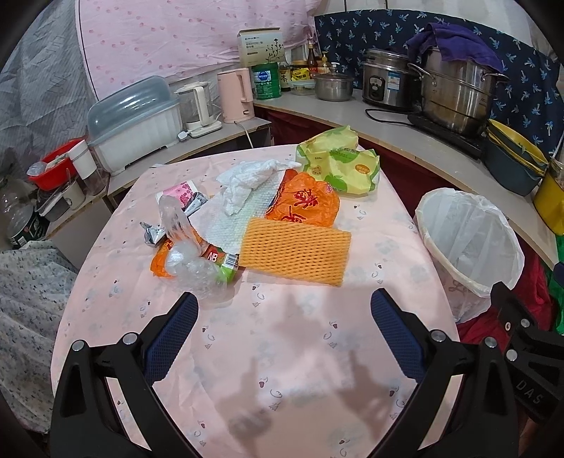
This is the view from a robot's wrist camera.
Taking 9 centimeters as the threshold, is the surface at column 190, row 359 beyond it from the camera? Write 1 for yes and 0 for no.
1
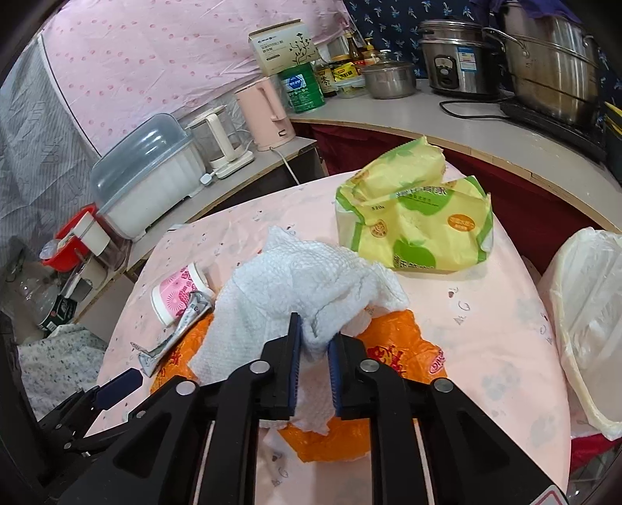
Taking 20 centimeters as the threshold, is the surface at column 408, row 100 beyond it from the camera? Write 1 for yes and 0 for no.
1
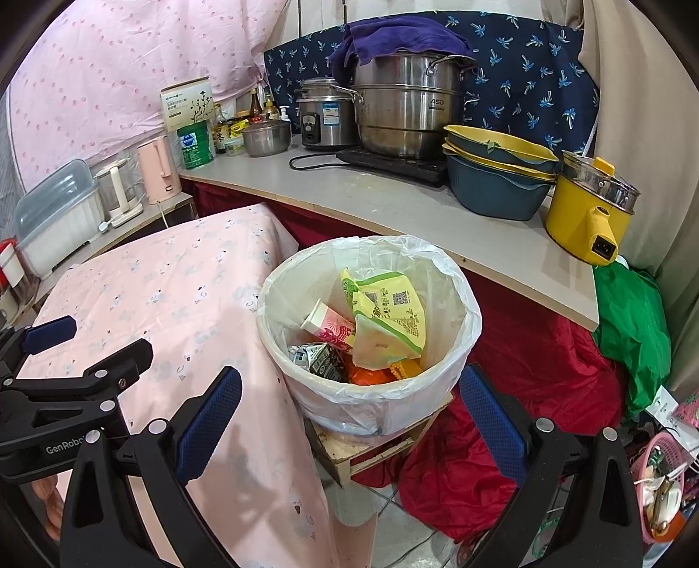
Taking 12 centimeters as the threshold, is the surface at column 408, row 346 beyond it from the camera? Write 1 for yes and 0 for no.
1
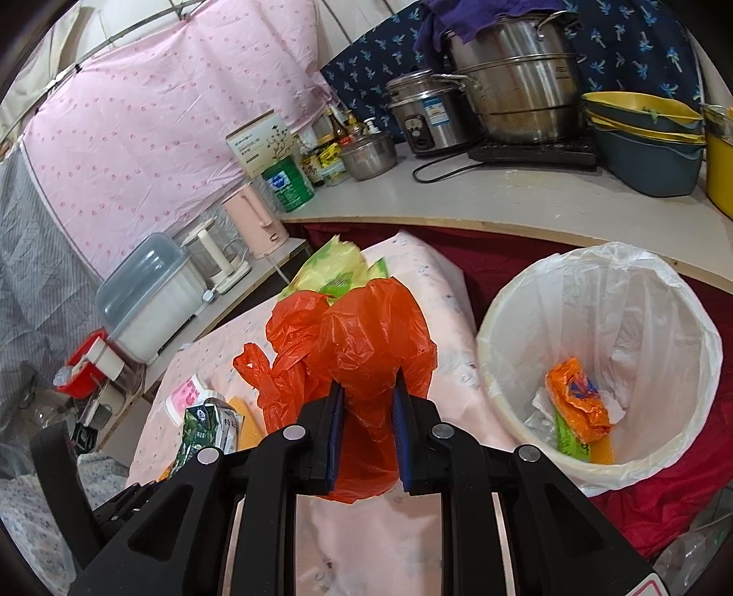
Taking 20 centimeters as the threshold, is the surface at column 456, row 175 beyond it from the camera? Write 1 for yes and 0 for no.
1
